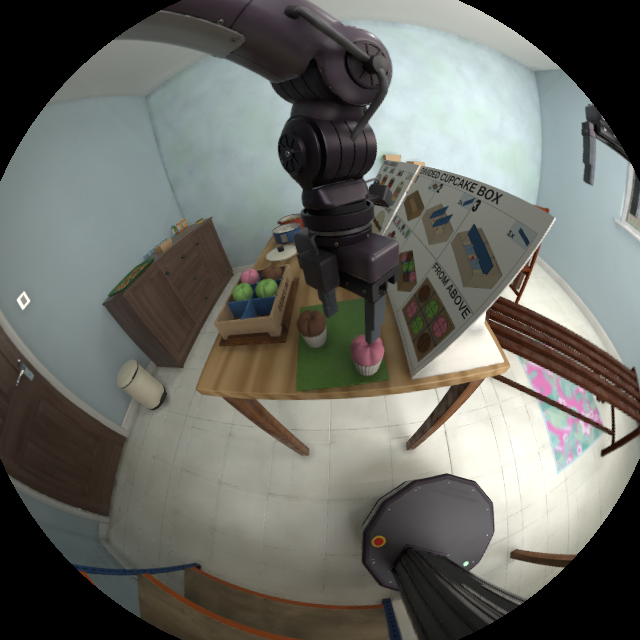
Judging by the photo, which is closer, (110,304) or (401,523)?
(401,523)

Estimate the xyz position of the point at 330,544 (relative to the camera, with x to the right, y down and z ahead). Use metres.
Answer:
(0.047, 1.007, 0.552)

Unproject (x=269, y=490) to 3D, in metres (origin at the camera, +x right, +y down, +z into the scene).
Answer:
(-0.252, 0.852, 0.786)

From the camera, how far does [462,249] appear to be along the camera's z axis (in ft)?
0.818

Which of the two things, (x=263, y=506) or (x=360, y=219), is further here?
(x=263, y=506)

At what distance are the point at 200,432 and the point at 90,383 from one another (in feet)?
3.169

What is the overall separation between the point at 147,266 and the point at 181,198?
1189 mm

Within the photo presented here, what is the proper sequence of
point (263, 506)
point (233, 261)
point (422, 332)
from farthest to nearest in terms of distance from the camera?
1. point (233, 261)
2. point (263, 506)
3. point (422, 332)

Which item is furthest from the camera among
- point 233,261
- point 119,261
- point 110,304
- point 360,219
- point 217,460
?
point 233,261

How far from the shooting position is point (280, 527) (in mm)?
635

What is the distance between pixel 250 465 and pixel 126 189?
242.5cm

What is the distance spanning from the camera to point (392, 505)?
496 mm

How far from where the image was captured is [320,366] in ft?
1.144

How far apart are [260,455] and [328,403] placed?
48.3 cm

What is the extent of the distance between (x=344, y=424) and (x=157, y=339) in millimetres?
1403

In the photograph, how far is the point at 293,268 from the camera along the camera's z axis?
0.615m

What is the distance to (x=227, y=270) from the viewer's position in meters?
2.284

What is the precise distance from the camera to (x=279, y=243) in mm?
773

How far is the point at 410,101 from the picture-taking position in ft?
3.360

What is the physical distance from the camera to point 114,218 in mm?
1014

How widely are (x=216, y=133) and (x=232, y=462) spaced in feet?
8.846

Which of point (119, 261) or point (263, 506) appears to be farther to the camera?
point (119, 261)

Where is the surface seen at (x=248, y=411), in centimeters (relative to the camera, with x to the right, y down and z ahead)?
(-17.5, 22.3, 45.9)
